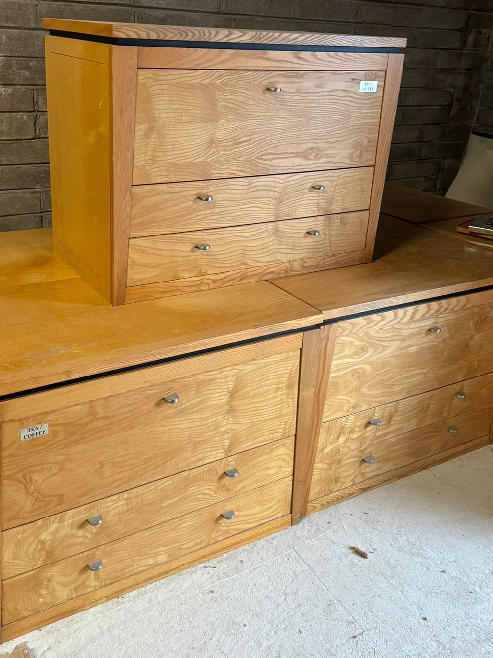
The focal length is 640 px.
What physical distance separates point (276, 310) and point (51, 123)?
0.82m

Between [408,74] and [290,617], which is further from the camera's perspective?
[408,74]

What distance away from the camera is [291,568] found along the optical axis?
1757 millimetres

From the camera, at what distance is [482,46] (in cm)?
377

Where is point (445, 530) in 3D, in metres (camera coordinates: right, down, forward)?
(0.57, 0.58, 1.95)

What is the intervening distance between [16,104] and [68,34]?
0.89 metres

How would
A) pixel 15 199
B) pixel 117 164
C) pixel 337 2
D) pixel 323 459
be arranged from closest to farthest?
pixel 117 164, pixel 323 459, pixel 15 199, pixel 337 2

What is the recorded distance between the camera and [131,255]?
1.57 m

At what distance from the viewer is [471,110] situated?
12.8ft

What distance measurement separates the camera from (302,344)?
167 cm

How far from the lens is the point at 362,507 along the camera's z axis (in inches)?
78.5

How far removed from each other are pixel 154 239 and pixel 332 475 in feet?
2.88

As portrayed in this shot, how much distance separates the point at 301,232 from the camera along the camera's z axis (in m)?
1.85

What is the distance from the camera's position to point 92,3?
2.36 meters

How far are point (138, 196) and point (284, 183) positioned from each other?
44 centimetres

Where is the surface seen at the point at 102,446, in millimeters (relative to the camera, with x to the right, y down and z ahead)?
(-319, 256, 1430)

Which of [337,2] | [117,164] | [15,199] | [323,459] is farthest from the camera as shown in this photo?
[337,2]

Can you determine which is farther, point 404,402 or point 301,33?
point 404,402

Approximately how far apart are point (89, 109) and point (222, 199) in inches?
15.8

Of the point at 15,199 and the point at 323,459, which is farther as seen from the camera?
the point at 15,199

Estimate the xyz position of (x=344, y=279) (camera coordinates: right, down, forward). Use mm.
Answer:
(287, -148, 1898)

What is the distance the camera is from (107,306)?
1592 millimetres

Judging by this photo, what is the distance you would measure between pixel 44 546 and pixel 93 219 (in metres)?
0.77
